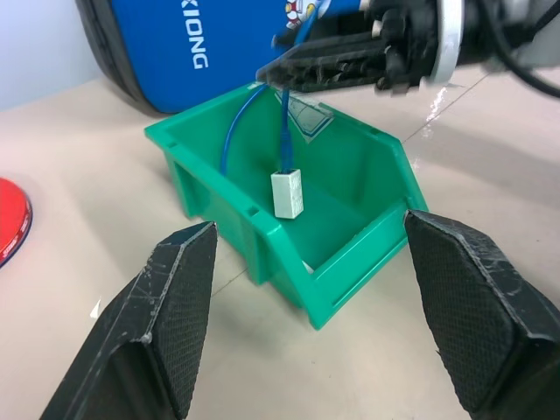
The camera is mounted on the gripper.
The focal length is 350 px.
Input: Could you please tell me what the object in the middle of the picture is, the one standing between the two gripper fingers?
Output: An open plastic bin
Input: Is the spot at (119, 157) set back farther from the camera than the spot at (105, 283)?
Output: Yep
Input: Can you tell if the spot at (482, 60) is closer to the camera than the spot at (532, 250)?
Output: Yep
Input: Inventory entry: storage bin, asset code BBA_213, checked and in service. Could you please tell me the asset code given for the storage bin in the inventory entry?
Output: The asset code given for the storage bin is BBA_213.
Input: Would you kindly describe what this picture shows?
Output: A gripper's two black fingers face an open green plastic bin on a pale surface, while a dark robotic gripper above holds a blue cable with a white connector over the bin, with a blue case behind it and a red round object to the left.
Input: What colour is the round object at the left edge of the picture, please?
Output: The round object at the left edge is red.
